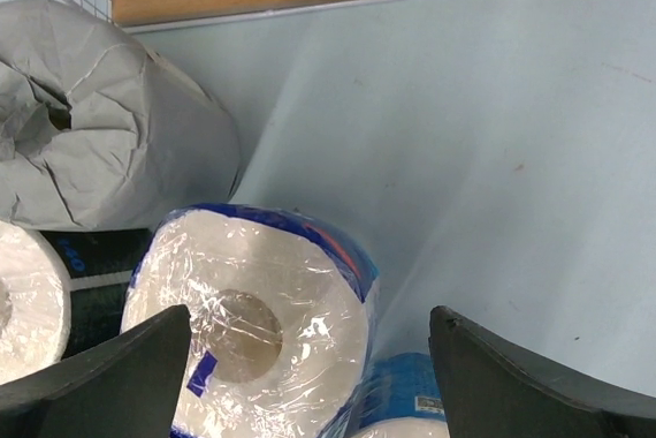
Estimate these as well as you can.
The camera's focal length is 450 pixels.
- Should the end effector go left or right so it's aligned with the grey roll seen at [25, 118]?
- Left.
- Would moving the gripper 4.3 cm in its pointing direction leave it still before the grey roll seen at [25, 118]? Reply YES or NO.
- YES.
